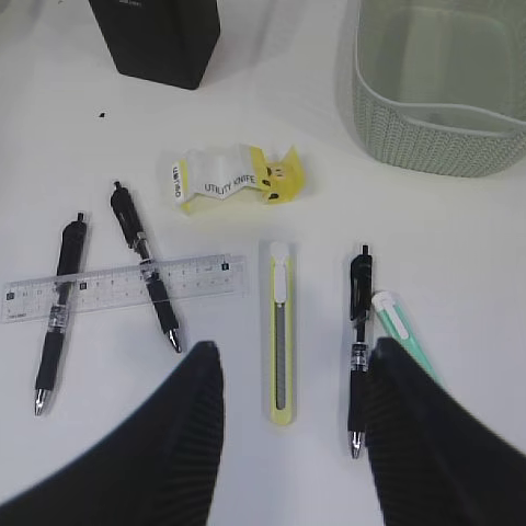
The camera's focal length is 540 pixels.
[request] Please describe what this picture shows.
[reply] The picture shows a white surface viewed from above, holding several black pens, a clear ruler, yellow and teal cutting tools, a crumpled wrapper, a black box-like object and a greyish-green basket, with dark gripper fingers at the lower edge.
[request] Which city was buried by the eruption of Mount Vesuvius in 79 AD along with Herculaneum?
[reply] The city of Pompeii was buried by that eruption.
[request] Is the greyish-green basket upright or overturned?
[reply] Upright.
[request] Give me the side offset to the green basket near [460, 78], measured from the fingertips. Report lengths in cm. No need to be exact. Don't use digits.
[reply] Sixteen centimetres right.
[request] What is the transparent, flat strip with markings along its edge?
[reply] It is a clear ruler.
